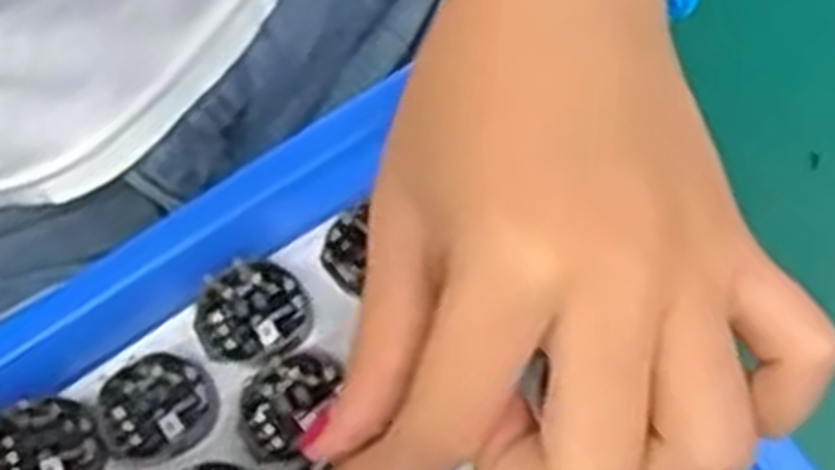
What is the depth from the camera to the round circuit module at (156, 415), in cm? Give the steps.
Opposite edges: (94, 408), (219, 408)
Real span across the view ≈ 3.2 cm
Apparent span = 219 - 94 = 125 px
Focal length ≈ 1330 px
Distance from the camera = focal length * real span / apparent span = 1330 * 3.2 / 125 = 34.0 cm
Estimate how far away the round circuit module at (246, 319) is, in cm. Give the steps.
Opposite edges: (193, 312), (313, 312)
Real span across the view ≈ 3.1 cm
Apparent span = 313 - 193 = 120 px
Distance from the camera = focal length * real span / apparent span = 1330 * 3.1 / 120 = 34.4 cm
